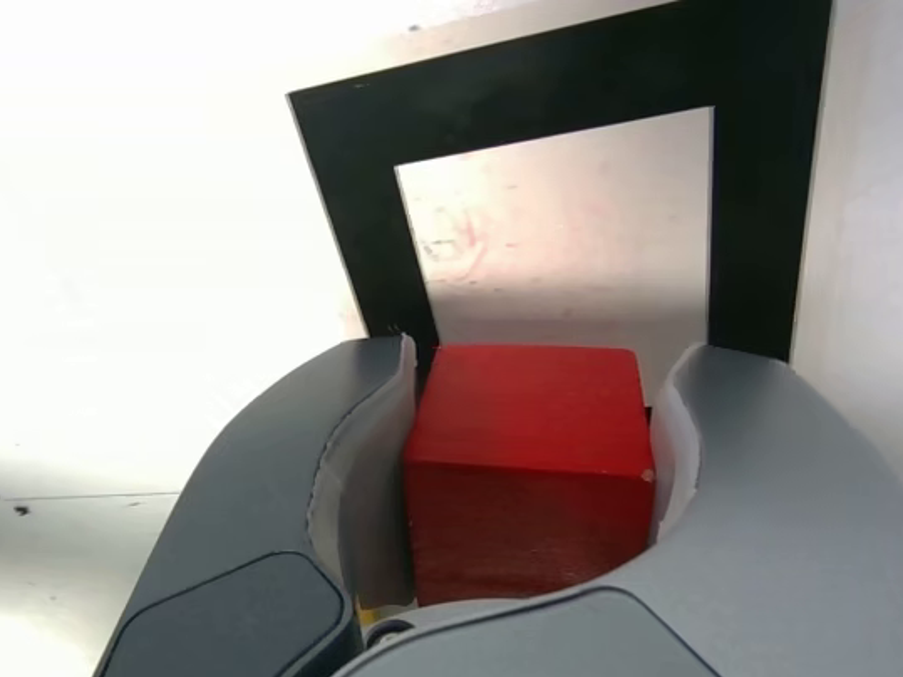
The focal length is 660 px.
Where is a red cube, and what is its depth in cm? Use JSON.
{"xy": [530, 470], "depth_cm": 10.4}
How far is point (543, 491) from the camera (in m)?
0.11
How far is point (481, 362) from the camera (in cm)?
12.9
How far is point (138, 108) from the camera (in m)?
0.14
